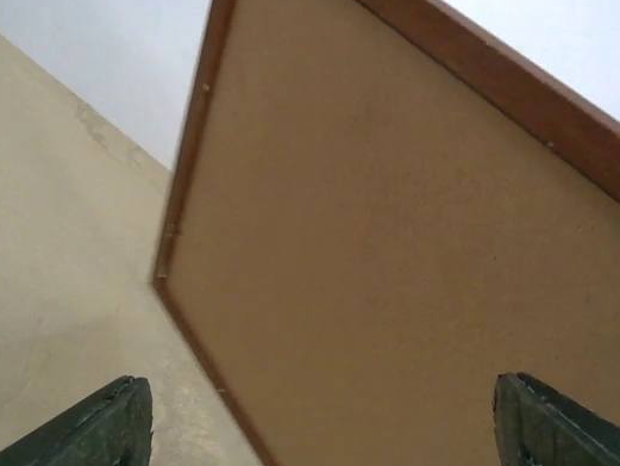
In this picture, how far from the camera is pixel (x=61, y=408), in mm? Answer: 341 mm
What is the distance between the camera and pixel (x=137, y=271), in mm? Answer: 487 mm
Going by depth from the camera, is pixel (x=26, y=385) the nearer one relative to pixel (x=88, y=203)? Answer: yep
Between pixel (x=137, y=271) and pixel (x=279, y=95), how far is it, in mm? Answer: 308 mm
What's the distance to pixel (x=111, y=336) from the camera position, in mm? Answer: 414 mm
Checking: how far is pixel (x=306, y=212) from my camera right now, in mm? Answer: 261 mm
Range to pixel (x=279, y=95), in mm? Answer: 253 mm
